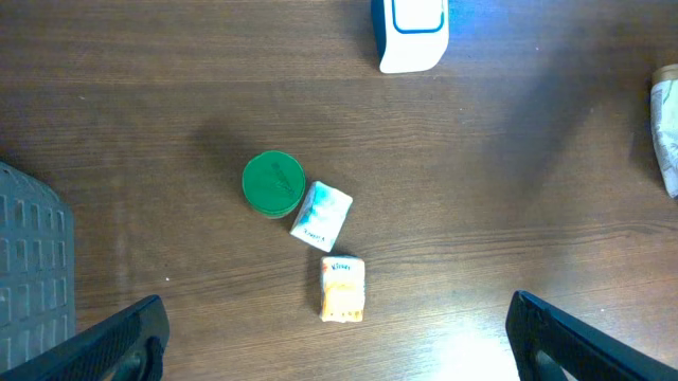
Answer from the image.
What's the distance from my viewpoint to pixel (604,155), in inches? 22.1 in
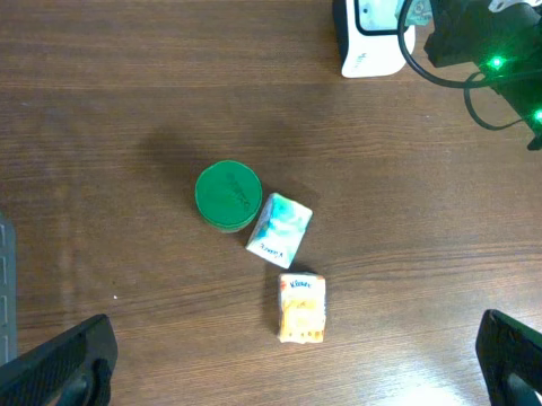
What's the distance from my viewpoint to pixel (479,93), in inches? 20.5 in
